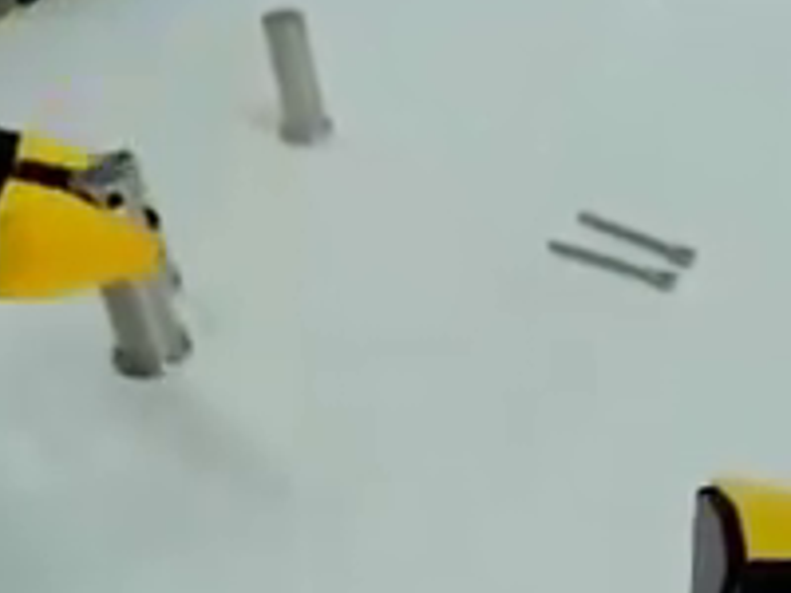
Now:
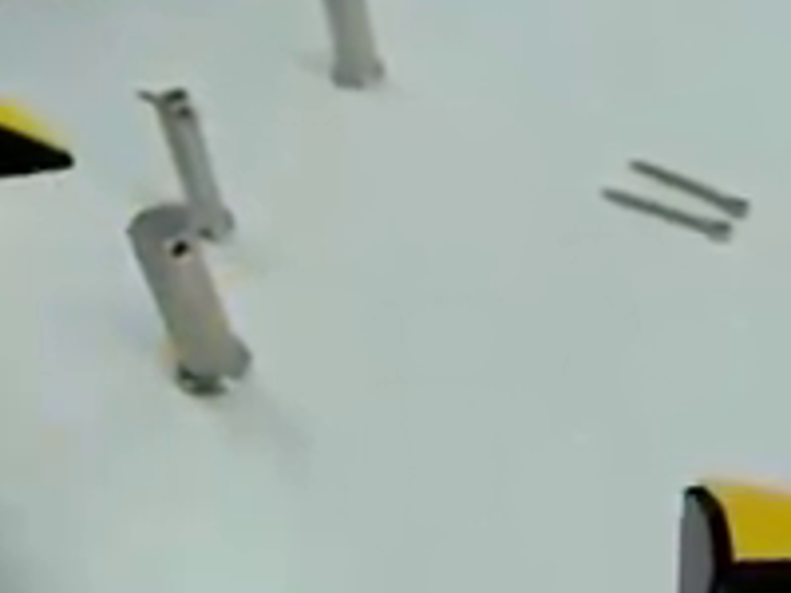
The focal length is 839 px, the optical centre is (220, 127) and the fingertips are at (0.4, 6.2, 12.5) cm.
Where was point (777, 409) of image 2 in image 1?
[726, 452]
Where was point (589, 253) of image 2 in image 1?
[537, 303]
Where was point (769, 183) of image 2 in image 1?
[716, 226]
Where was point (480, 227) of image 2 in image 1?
[428, 281]
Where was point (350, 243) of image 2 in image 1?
[300, 299]
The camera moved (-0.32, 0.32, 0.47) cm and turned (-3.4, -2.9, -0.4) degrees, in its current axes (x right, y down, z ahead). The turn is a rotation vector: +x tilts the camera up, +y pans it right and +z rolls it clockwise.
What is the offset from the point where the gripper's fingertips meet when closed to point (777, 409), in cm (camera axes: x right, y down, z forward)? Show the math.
Match in image 1: (726, 452)
Lens distortion: too large to triangulate
Depth by eye ≈ 19.3 cm
Right of the camera ≈ 16.0 cm
Down from the camera ≈ 8.1 cm
From the fingertips = (right, down, depth) - fingertips = (16.0, 8.1, 19.3) - (0.4, 6.2, 12.5) = (15.6, 1.9, 6.8) cm
If I closed now, would that point be between the fingertips? no
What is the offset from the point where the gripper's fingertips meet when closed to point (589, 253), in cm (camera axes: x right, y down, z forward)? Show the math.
Match in image 1: (537, 303)
Lens distortion: too large to triangulate
Depth by eye ≈ 27.0 cm
Right of the camera ≈ 12.9 cm
Down from the camera ≈ 4.4 cm
From the fingertips = (right, down, depth) - fingertips = (12.9, 4.4, 27.0) - (0.4, 6.2, 12.5) = (12.5, -1.8, 14.5) cm
If I closed now, would that point be between the fingertips? no
